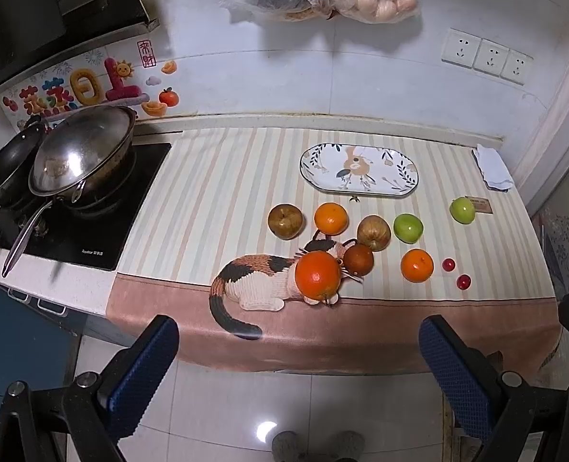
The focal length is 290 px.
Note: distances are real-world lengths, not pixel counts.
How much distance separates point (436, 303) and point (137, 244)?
24.12 inches

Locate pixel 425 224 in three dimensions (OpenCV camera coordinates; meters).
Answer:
(0.299, -0.013, 0.574)

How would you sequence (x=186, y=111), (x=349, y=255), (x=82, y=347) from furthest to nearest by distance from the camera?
(x=82, y=347)
(x=186, y=111)
(x=349, y=255)

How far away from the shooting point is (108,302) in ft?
1.647

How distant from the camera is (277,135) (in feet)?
2.467

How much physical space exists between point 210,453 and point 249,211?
1.020 meters

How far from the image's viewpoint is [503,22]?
398 mm

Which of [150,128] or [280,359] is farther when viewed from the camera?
[150,128]

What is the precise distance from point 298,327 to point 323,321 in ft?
0.144

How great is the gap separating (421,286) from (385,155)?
0.339m

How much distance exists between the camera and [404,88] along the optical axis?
24.77 inches

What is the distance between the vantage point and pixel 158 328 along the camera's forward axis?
10.1cm

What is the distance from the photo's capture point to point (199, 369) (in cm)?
112.5

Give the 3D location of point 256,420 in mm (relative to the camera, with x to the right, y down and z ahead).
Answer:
(-121, 760, 1001)

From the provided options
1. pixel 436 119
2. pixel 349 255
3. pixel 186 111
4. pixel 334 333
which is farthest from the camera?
pixel 186 111

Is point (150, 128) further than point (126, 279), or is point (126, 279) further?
point (150, 128)

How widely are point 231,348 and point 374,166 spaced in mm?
508

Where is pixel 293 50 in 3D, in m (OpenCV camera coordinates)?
(0.017, -0.416, 0.585)

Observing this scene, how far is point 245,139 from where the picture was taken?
2.463 ft

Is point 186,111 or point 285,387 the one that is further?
point 285,387

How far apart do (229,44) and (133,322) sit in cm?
63.4

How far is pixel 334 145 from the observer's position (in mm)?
688

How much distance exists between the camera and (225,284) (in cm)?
52.1
